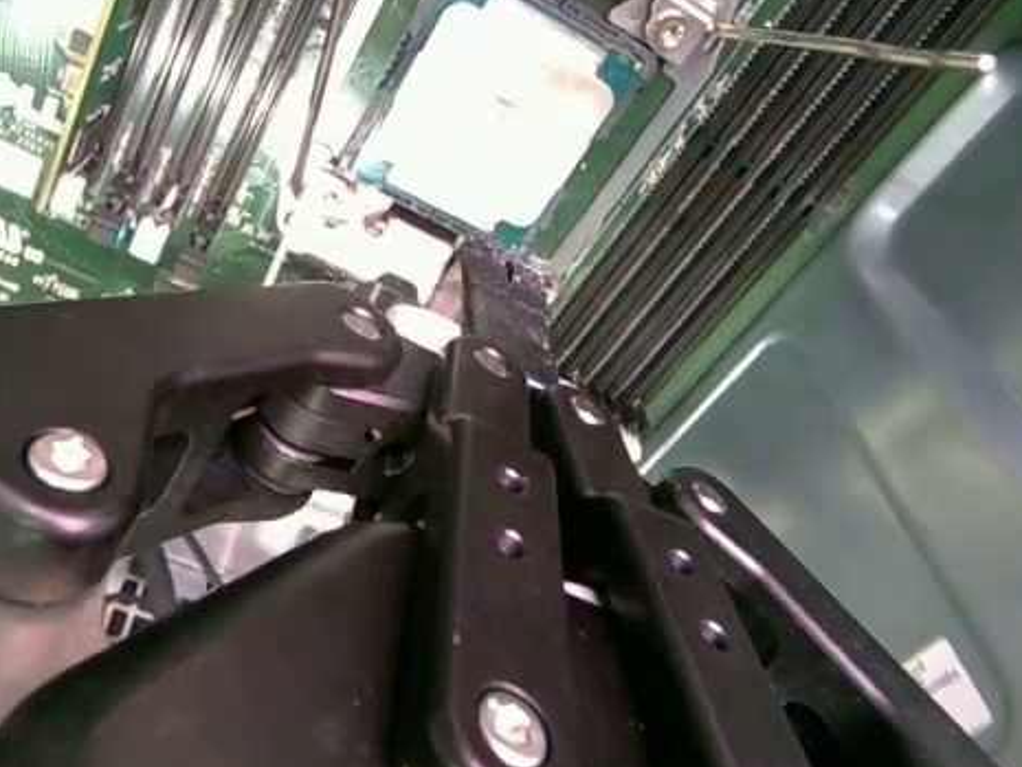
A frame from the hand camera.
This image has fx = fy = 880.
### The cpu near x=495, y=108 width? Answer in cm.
About 4.2 cm

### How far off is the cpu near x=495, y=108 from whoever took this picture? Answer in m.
About 0.191 m

